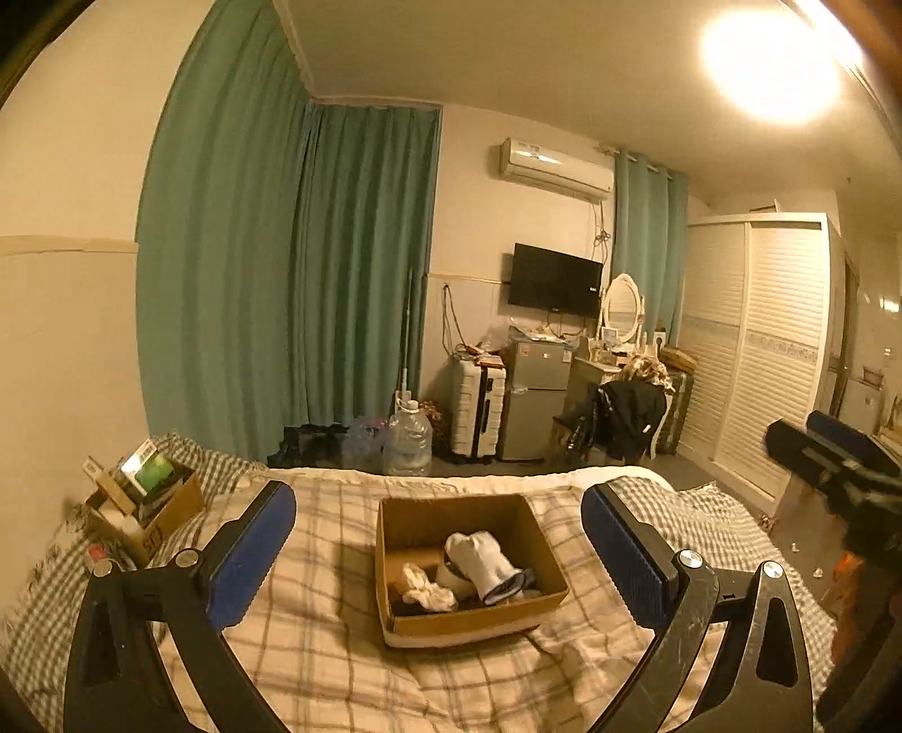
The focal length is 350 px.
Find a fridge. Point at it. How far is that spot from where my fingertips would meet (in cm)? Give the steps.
Where the fingertips would meet: at (436, 475), depth ≈ 13.1 cm
Fridge: at (536, 365), depth ≈ 210.7 cm
Ahead = object depth - fingertip depth = 210.7 - 13.1 = 197.6 cm
Right of the fingertips ≈ 62.1 cm
Down from the fingertips ≈ -16.2 cm
Straight-line distance = sqrt(ahead^2 + right^2 + down^2) = sqrt(197.6^2 + 62.1^2 + (-16.2)^2) = 207.8 cm
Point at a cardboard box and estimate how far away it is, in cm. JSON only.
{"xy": [415, 528], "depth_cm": 48.7}
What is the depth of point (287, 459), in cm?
193.3
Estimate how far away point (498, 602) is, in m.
0.357
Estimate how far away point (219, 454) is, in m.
0.660
